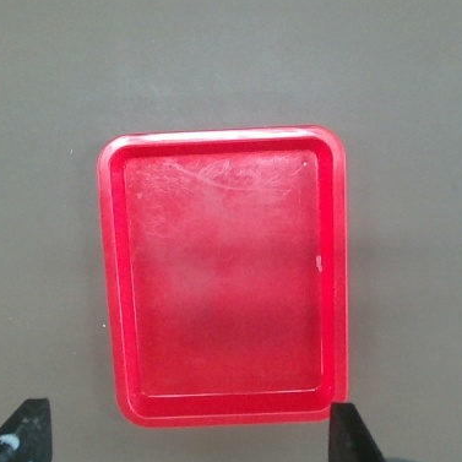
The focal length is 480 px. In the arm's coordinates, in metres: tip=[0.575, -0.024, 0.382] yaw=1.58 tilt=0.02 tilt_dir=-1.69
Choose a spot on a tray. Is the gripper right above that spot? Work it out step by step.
Tray: pixel (223, 275)
Going straight down, the gripper lands at: (220, 253)
Error right in the image ≈ 0.003 m
Error up in the image ≈ -0.026 m
Image right, in the arm's axes = (cos(yaw), sin(yaw)) = (cos(1.58), sin(1.58)) = (-0.009, 1.000)
Image up, in the arm's axes = (-sin(yaw), cos(yaw)) = (-1.000, -0.009)
Move = error right × image right + error up × image up = 0.003 × (-0.009, 1.000) + (-0.026) × (-1.000, -0.009) = (0.026, 0.003) m
Goal = tip + move = (0.575, -0.024) + (0.026, 0.003) = (0.601, -0.021) m
Length of the move = √(0.026² + 0.003²) = 0.026 m
Lined up (within 0.02 m)? 0.026 ≥ 0.02, so no
